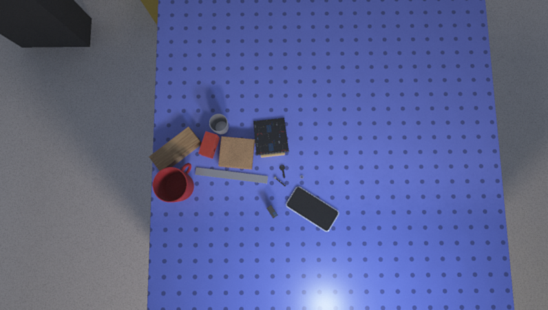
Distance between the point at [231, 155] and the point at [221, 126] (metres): 0.103
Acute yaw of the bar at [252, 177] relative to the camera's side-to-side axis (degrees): 7
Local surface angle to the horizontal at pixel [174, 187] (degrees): 0
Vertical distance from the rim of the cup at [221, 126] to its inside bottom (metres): 0.065
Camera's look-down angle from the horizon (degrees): 82
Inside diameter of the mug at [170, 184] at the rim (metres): 0.093
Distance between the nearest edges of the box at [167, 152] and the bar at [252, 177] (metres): 0.048
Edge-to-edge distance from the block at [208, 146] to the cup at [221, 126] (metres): 0.006
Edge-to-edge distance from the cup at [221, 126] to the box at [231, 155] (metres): 0.008
